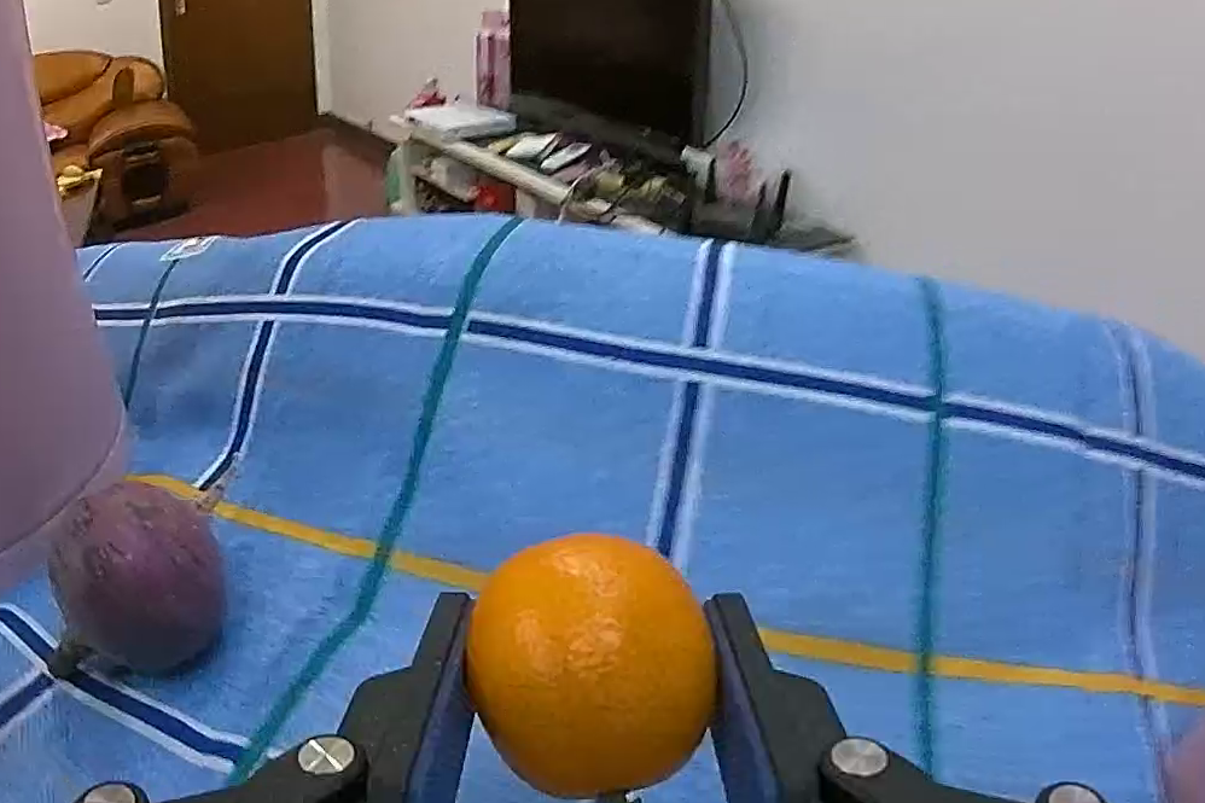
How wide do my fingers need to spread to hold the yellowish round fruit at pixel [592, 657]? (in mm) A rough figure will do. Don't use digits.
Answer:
Thirty-five millimetres.
